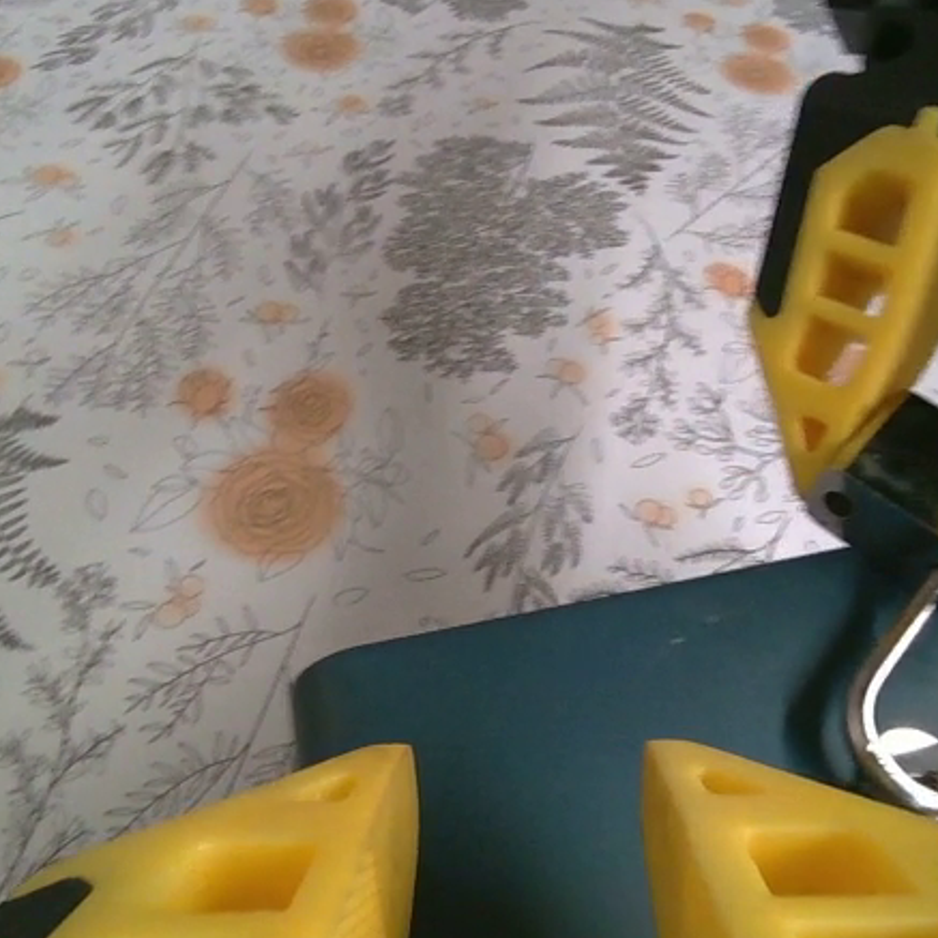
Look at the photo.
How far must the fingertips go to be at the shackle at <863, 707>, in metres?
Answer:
0.054m
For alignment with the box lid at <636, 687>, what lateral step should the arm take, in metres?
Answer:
right by 0.016m
